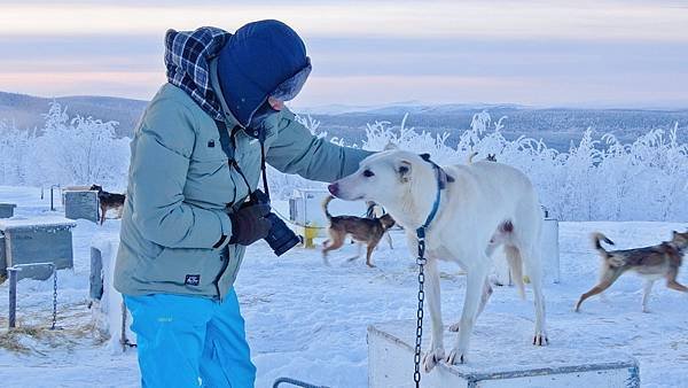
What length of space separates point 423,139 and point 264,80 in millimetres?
32409

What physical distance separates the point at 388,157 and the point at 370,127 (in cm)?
3071

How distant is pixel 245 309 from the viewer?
8.81 metres

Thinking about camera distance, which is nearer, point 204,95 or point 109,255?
point 204,95

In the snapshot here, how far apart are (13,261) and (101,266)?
10.5 feet

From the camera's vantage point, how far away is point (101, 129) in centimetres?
4297

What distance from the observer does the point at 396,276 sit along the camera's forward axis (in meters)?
11.2

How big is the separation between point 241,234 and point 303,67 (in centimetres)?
58

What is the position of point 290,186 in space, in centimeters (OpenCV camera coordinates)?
(-189, -26, 3281)

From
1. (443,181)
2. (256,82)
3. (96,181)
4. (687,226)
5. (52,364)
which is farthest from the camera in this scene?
(96,181)

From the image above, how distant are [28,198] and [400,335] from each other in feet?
78.3

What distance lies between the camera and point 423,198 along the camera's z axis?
352 centimetres

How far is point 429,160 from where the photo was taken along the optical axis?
3.64 m

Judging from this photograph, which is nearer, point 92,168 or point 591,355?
point 591,355

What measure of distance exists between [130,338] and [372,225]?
5556 millimetres

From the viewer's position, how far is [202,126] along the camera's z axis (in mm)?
2863

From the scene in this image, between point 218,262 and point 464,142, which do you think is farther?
point 464,142

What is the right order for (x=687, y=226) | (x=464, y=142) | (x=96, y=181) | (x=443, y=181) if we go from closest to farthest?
(x=443, y=181) → (x=687, y=226) → (x=464, y=142) → (x=96, y=181)

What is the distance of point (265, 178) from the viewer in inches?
127

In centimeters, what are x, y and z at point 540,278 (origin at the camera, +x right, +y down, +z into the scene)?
(92, 39, 433)

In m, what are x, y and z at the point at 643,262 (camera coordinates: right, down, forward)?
(2.98, 0.68, 9.20)

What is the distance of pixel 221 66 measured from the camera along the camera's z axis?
287cm

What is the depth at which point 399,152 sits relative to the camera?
11.9 feet
